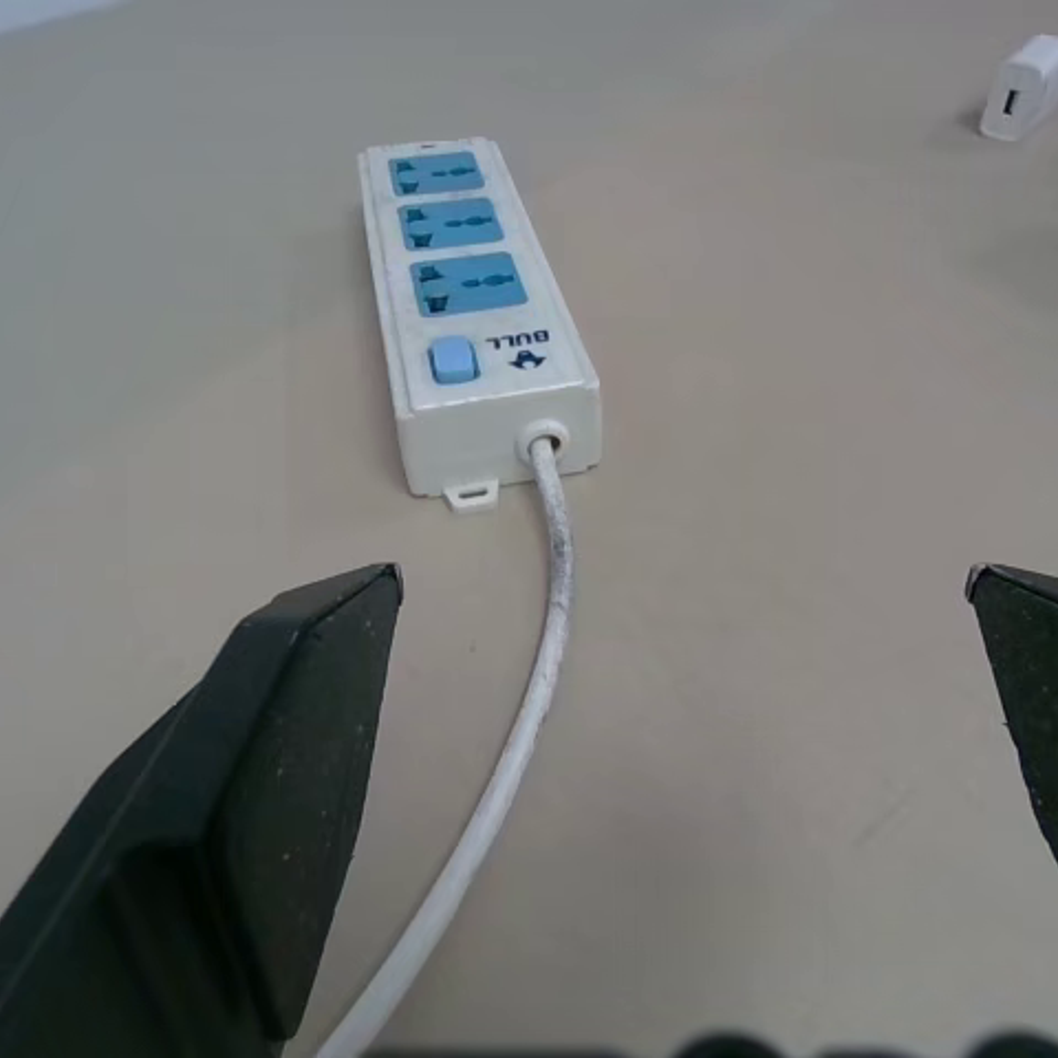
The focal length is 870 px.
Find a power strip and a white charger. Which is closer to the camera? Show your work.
Power strip: pixel (490, 364), depth ≈ 23.4 cm
White charger: pixel (1032, 78), depth ≈ 39.9 cm
Compare the depths: 23.4 < 39.9
Closer to the camera: power strip
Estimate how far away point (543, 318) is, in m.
0.248
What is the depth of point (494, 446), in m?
0.241
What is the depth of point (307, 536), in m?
0.242
